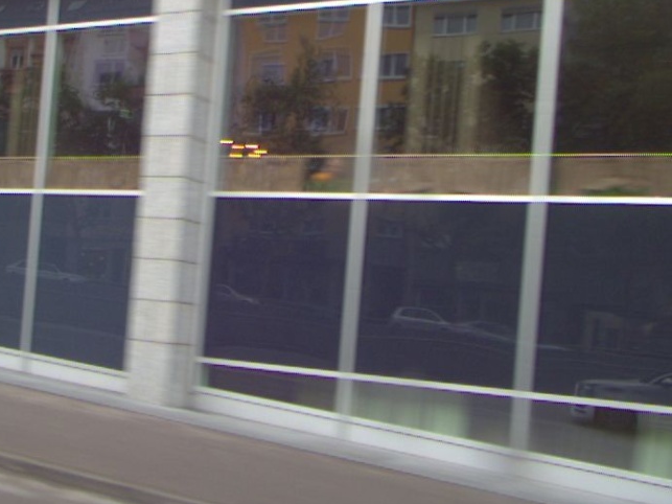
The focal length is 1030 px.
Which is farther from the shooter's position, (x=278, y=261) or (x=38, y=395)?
(x=278, y=261)

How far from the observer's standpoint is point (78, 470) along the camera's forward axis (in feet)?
25.5

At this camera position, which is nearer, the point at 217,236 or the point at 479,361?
the point at 479,361

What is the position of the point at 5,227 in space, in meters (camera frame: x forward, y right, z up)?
(13.51, -4.46, 0.34)

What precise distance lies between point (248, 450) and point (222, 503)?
7.14ft

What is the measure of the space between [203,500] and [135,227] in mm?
6031

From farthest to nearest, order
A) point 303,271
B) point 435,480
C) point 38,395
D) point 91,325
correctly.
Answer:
point 91,325, point 303,271, point 38,395, point 435,480

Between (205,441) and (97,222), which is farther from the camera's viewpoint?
(97,222)

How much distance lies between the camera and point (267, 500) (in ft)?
24.7

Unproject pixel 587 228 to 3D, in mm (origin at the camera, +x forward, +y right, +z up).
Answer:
(10742, 2440, 203)

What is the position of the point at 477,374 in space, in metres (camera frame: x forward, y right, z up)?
(11.03, 1.43, -1.24)

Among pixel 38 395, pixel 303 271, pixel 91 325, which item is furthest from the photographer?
pixel 91 325

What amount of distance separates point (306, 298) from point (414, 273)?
127cm

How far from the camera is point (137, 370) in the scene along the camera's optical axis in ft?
39.0

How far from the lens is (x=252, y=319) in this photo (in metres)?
12.0

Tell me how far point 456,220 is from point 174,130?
3382 millimetres

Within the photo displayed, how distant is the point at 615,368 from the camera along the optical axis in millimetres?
10529

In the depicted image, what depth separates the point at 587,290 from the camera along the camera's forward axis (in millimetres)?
10730

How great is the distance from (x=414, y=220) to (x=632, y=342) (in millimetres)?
2502

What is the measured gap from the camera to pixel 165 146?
12011 mm

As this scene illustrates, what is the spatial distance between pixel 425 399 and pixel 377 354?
722 millimetres

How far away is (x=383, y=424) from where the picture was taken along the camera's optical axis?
11.3 meters

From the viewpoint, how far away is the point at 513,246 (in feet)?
36.2
